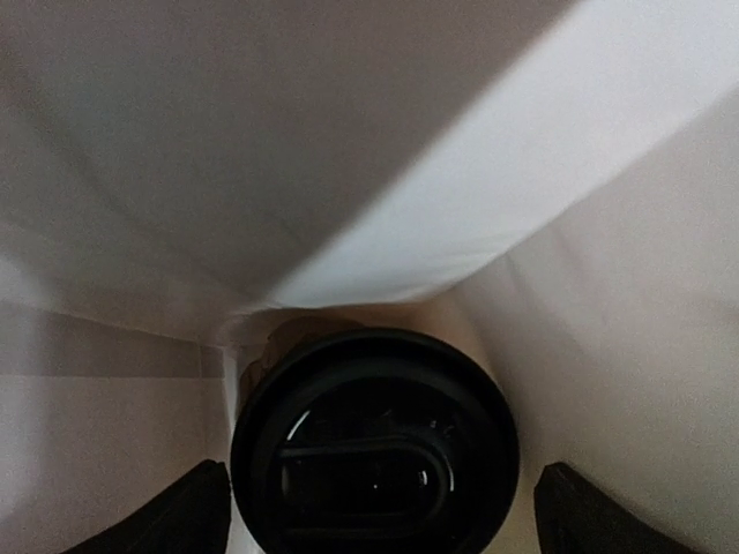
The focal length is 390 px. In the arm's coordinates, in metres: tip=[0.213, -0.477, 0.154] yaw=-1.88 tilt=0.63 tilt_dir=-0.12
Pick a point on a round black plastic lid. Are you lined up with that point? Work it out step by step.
Round black plastic lid: pixel (375, 444)
Spot straight below the gripper: (387, 482)
Offset right in the image ~ -0.004 m
Offset up in the image ~ 0.011 m
Image right, in the arm's axes = (cos(yaw), sin(yaw)) = (cos(-1.88), sin(-1.88)) = (-0.304, -0.953)
Image up, in the arm's axes = (-sin(yaw), cos(yaw)) = (0.953, -0.304)
Move = offset right * image right + offset up * image up = -0.004 * (-0.304, -0.953) + 0.011 * (0.953, -0.304) = (0.012, 0.000) m
New position = tip + move = (0.213, -0.477) + (0.012, 0.000) = (0.225, -0.477) m
Distance to move = sqrt(0.012**2 + 0.000**2) = 0.012 m
Lined up (within 0.02 m)? 0.012 < 0.02, so yes
